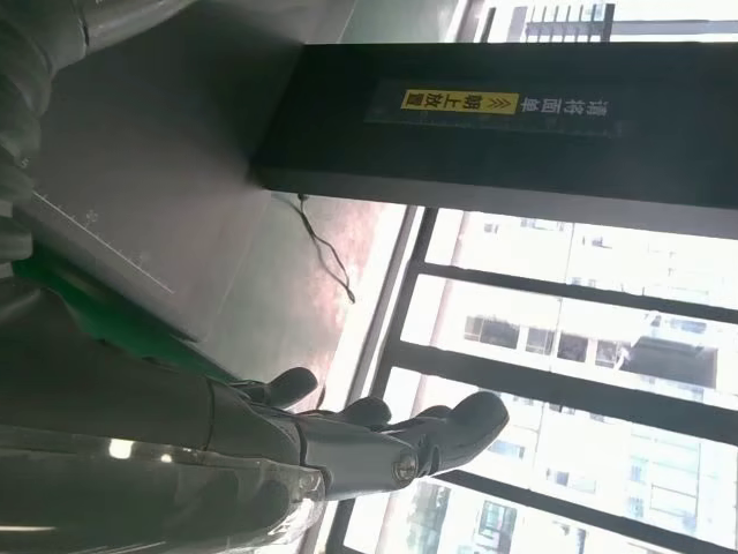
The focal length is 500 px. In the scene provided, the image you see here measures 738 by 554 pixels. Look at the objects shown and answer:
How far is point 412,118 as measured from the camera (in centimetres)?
41.1

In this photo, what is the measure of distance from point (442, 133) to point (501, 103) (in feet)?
0.17

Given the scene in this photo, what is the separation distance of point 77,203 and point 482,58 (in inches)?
12.89

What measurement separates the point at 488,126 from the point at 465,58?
78 millimetres

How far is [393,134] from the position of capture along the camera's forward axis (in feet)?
1.34

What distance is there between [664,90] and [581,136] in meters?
0.07

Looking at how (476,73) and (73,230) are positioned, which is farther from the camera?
(476,73)

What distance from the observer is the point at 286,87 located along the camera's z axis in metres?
0.47

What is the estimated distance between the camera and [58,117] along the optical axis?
0.27 metres

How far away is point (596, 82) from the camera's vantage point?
377mm

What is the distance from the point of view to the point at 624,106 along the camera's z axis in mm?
360

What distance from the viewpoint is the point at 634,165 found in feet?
1.11

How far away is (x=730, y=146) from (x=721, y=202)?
1.76 inches

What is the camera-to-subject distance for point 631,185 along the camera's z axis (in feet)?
1.09

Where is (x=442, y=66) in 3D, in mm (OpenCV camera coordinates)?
(63, -181, 427)

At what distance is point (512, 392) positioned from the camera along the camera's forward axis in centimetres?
288.9

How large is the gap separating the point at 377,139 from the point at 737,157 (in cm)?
25.3

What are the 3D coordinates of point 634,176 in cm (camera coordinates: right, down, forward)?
(18.0, -6.8, 33.5)

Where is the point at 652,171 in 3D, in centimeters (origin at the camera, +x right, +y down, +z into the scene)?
(19.1, -7.1, 33.3)
